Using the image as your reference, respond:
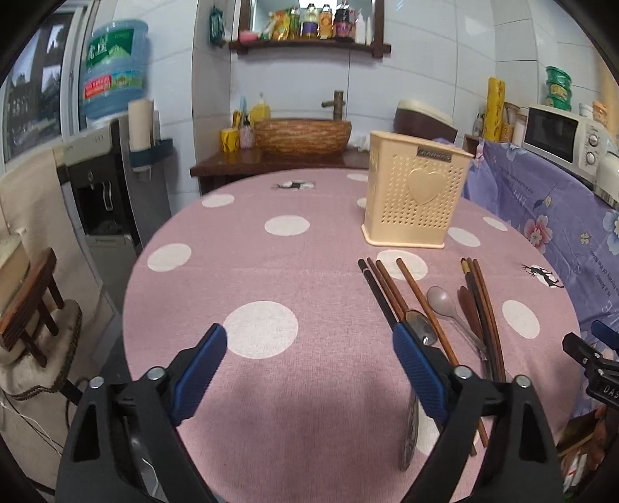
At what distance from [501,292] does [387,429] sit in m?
0.254

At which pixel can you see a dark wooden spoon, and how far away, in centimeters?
(470, 310), 21.5 centimeters

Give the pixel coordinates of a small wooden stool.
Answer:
(27,306)

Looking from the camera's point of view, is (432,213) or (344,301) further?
(432,213)

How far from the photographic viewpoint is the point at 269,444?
0.123 m

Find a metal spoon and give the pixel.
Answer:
(420,333)

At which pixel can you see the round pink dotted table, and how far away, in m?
[271, 279], 0.266 m

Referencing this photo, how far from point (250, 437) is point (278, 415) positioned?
0.027 meters

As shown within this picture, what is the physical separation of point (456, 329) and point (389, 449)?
144mm

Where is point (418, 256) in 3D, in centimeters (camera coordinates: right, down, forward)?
(15.4, -0.5, 31.3)

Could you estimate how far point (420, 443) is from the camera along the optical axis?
4.67 inches

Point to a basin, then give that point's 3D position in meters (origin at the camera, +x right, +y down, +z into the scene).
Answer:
(302, 136), at (-0.025, -0.408, 0.706)

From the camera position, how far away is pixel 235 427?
0.131 m

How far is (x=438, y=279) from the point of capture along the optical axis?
0.272 metres

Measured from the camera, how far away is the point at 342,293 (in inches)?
9.89

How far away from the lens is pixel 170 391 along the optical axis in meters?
0.060

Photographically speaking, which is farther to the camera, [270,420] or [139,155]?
[139,155]

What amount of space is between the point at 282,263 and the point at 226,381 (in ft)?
0.532

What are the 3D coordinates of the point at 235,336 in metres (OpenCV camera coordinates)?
(-0.067, 0.069, 0.199)

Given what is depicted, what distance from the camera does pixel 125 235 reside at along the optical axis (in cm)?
64.9

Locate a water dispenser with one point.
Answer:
[112, 186]

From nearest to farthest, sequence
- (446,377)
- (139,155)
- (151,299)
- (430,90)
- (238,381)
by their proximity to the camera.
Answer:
(446,377) < (238,381) < (151,299) < (139,155) < (430,90)

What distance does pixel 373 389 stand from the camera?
0.161 m
